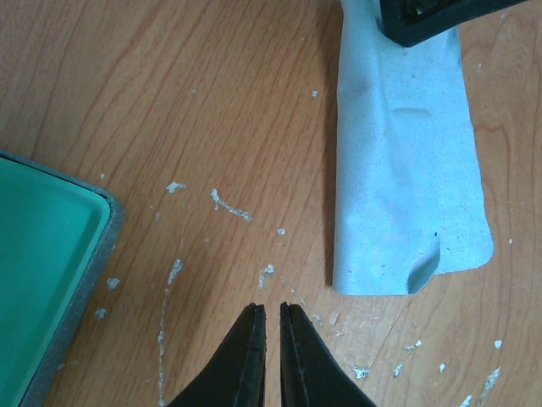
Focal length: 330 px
- In this picture, how far from the camera is pixel 434,282?
- 0.151 metres
- Would you say pixel 409,149 lies more than 0.064 metres from where the camera is? (yes/no)
- yes
- the depth at pixel 456,187?
- 0.156 metres
- What's the depth to pixel 96,129?
- 0.136 metres
- camera to pixel 343,124 distance pls
- 0.146 metres
- At what distance from the camera does pixel 32,74 appear?
- 0.135 metres
- Depth estimate for pixel 139,266, please.
- 0.134 metres
